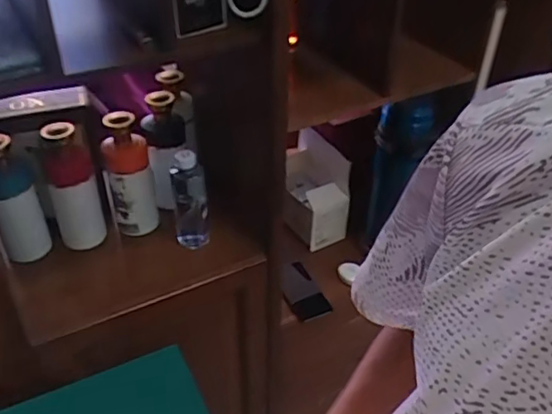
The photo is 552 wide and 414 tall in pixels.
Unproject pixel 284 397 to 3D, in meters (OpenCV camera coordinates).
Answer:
(0.021, 0.461, 1.371)

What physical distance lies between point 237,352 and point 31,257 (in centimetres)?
42.6

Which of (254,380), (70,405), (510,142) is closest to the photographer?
(510,142)

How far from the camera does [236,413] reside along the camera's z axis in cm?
123.2

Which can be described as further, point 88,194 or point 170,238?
point 170,238

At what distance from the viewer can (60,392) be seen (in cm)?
84.9

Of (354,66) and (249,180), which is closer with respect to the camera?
(354,66)

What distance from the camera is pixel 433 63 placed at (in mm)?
930

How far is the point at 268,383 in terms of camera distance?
1276mm

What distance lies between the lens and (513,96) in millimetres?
277

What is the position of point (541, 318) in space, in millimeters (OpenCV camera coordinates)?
(107, 45, 228)

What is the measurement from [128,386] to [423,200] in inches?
25.38

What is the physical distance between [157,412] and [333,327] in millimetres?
547

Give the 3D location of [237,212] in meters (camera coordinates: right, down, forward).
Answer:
(-0.074, 0.010, 1.086)

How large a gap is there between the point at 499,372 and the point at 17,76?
22.73 inches

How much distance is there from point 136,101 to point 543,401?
1311mm

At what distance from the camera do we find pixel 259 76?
80.7 centimetres

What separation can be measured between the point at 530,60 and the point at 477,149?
125.7 centimetres

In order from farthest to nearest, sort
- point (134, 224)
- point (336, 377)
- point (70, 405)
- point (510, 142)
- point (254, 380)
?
1. point (336, 377)
2. point (254, 380)
3. point (134, 224)
4. point (70, 405)
5. point (510, 142)

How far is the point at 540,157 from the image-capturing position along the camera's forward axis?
0.245 meters

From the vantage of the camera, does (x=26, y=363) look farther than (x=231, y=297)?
No

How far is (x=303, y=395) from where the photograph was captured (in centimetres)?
142.0

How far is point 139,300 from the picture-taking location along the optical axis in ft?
2.992
